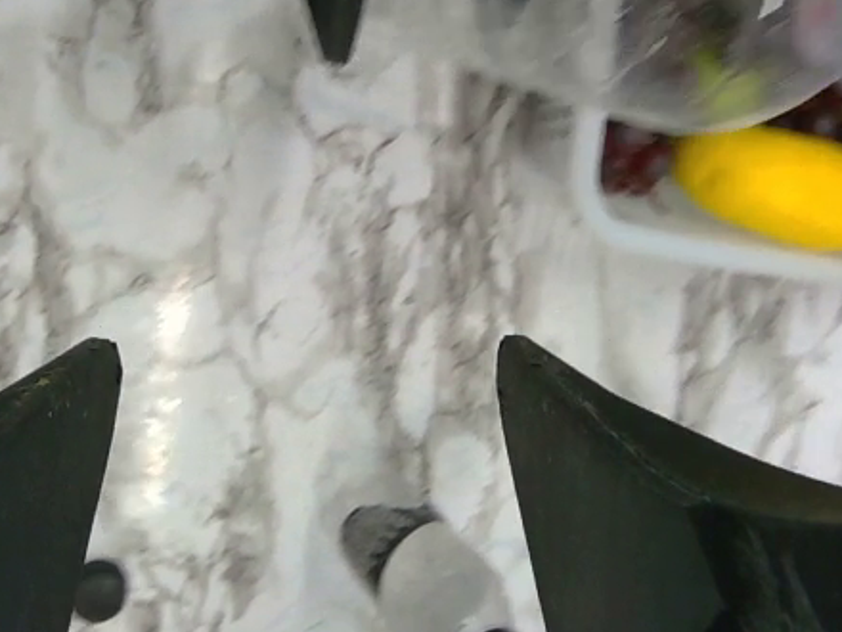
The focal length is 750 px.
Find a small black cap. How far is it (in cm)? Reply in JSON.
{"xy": [98, 588], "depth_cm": 38.8}
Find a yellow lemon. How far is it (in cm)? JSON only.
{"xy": [787, 186], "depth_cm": 37.5}
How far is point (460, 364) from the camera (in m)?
0.452
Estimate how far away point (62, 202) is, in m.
0.368
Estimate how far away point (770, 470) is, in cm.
8.2
